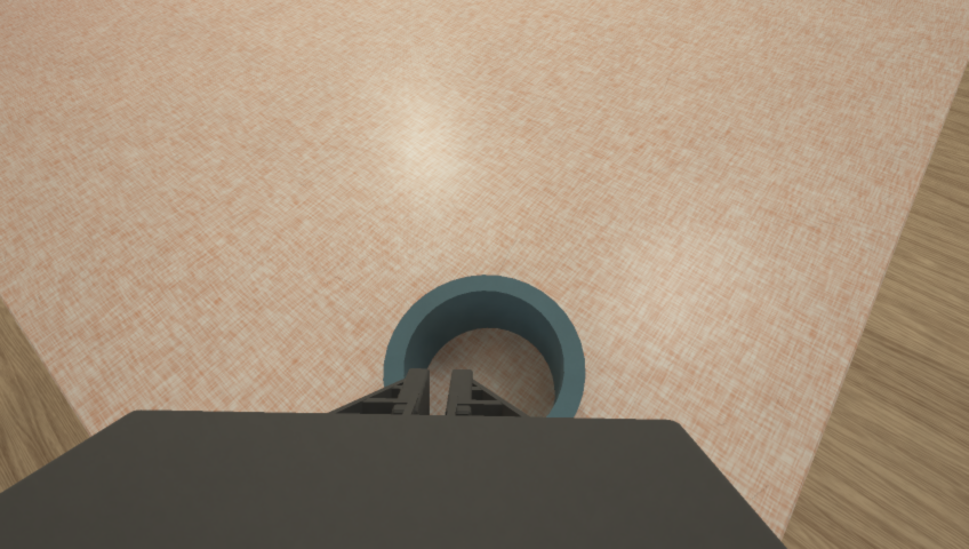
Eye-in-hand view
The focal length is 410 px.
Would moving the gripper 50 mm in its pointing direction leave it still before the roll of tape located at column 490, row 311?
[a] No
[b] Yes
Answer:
b
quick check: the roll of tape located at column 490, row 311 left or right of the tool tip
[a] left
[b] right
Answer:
b
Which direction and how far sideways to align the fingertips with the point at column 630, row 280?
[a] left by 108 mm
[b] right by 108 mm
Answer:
b
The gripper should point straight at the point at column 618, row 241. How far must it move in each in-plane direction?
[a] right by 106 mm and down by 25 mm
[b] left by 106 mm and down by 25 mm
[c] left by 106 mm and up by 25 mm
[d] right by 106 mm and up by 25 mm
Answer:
d
